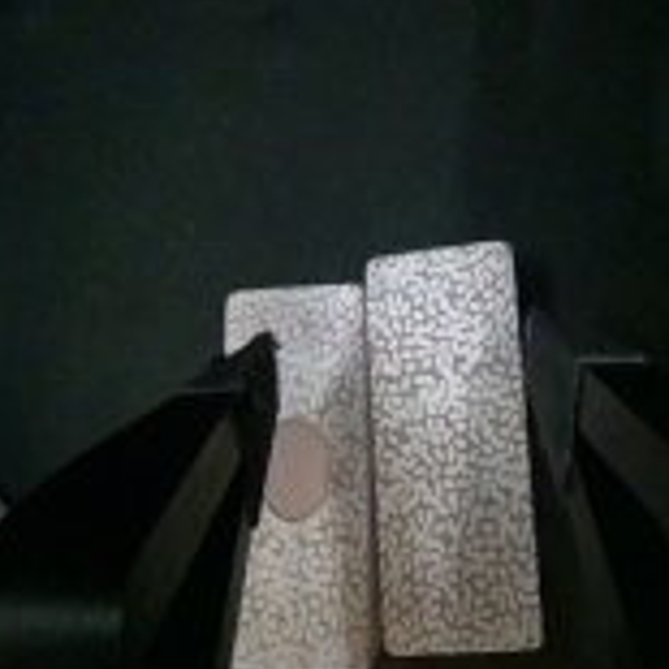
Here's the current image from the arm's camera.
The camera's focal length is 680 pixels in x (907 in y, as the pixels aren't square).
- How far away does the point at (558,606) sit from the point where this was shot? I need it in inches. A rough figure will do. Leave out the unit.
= 7
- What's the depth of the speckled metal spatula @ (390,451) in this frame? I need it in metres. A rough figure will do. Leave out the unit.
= 0.16
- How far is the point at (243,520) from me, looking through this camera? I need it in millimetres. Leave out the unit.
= 123
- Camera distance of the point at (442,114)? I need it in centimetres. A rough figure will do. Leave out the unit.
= 19
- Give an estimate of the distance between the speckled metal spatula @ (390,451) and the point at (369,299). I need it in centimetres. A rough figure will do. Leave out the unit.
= 3
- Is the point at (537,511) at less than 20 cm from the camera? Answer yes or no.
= Yes.
